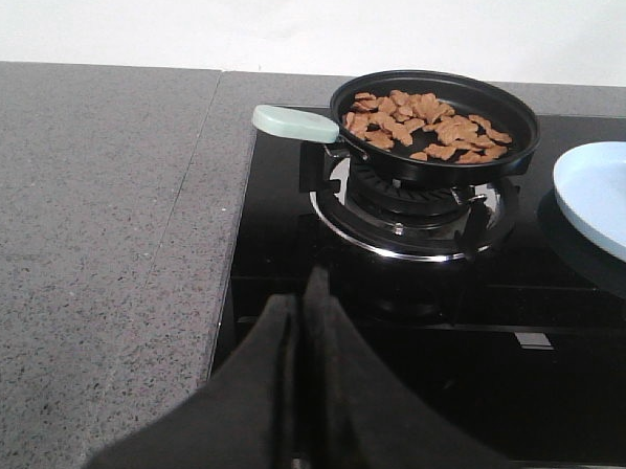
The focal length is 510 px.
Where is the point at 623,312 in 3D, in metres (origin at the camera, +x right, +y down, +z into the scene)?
(0.218, 0.054, 0.368)

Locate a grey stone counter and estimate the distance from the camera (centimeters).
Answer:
(79, 217), 43.3 centimeters

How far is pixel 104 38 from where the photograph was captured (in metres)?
0.65

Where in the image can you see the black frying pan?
[517,144]

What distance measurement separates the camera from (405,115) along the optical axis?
0.44 metres

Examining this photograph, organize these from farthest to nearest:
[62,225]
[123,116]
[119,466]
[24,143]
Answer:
[123,116] > [24,143] > [62,225] > [119,466]

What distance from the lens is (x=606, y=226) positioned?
0.44m

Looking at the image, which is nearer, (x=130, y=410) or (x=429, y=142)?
(x=130, y=410)

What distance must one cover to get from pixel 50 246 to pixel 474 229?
1.067 feet

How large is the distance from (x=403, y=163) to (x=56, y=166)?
337 millimetres

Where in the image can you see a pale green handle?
[292, 120]

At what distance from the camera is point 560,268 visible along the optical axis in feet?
1.31

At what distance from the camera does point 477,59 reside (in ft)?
2.17

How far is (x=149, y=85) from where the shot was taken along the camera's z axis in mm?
629

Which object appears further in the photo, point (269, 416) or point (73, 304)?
point (73, 304)

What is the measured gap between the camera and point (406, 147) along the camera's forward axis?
0.41 m

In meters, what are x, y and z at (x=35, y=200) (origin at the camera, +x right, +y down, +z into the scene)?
(-0.242, -0.030, 0.449)

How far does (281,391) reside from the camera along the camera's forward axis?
0.08 metres

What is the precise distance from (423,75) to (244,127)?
0.659ft

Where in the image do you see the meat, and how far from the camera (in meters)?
(423, 120), 0.442 meters

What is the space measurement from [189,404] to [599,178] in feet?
1.67
